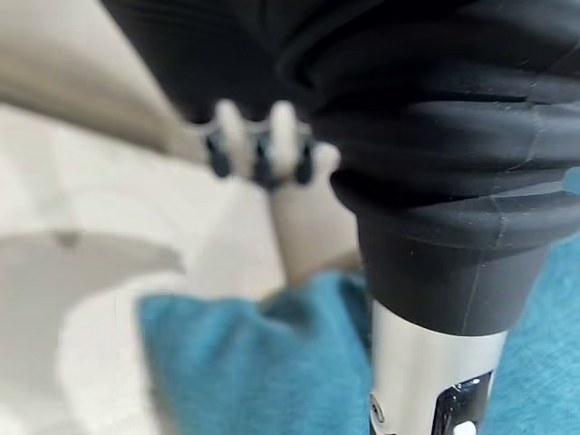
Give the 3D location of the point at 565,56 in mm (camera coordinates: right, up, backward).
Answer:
(44, 29, -46)

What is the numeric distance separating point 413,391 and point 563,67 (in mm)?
86

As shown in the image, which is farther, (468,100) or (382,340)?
(382,340)

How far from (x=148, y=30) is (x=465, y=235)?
8.6 cm

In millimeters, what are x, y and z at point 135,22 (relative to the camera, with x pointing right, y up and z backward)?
(-37, 48, -65)

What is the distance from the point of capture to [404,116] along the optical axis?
5.5 cm

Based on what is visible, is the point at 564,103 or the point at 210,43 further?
the point at 210,43

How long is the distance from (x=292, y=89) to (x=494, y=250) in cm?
6.2

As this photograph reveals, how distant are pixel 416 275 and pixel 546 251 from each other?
0.092 feet

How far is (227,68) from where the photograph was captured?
0.083 metres

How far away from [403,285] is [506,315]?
26 mm

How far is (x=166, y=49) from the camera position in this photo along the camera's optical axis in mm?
75

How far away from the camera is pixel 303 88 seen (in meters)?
0.068

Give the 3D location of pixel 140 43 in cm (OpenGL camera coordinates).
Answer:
(-4.0, 4.9, -7.3)

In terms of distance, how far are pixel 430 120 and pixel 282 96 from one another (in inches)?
2.15

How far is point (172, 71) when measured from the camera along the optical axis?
8.2 cm

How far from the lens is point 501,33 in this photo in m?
0.044

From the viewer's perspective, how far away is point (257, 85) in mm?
90

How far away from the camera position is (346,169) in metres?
0.073

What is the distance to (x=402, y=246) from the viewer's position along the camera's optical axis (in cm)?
7.2

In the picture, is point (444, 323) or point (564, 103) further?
point (444, 323)
